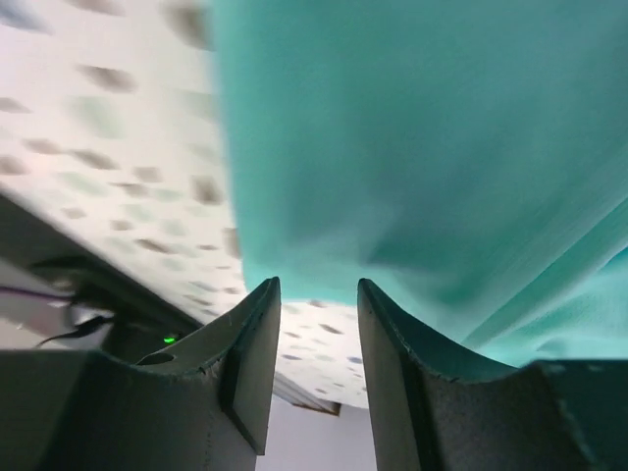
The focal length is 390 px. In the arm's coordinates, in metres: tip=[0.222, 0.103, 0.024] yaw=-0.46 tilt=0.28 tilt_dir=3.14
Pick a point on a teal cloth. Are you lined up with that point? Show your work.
Teal cloth: at (428, 147)
Going straight down, the gripper lands at: (328, 251)
Error right in the picture ≈ 0.026 m
Error up in the picture ≈ 0.060 m
Picture right, in the arm's axes = (cos(yaw), sin(yaw)) = (cos(-0.46), sin(-0.46)) = (0.896, -0.444)
Picture up, in the arm's axes = (-sin(yaw), cos(yaw)) = (0.444, 0.896)
Move = error right · picture right + error up · picture up = 0.026 · (0.896, -0.444) + 0.060 · (0.444, 0.896) = (0.050, 0.042) m
Goal = tip + move = (0.222, 0.103) + (0.050, 0.042) = (0.272, 0.145) m
Distance to move = √(0.050² + 0.042²) = 0.065 m
Lined up (within 0.02 m)? 0.065 ≥ 0.02, so no
